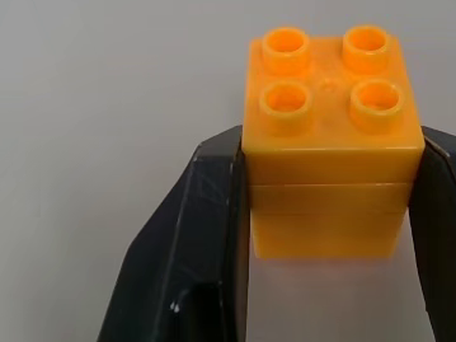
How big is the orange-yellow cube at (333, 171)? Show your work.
True size: about 4.5 cm
Endpoints: (332, 37), (335, 259)
Size in pixels = sqrt((335 - 332)^2 + (259 - 37)^2) = 222 px
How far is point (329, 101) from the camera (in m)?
0.089
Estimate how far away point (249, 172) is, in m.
0.086
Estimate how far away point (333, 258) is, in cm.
10.1
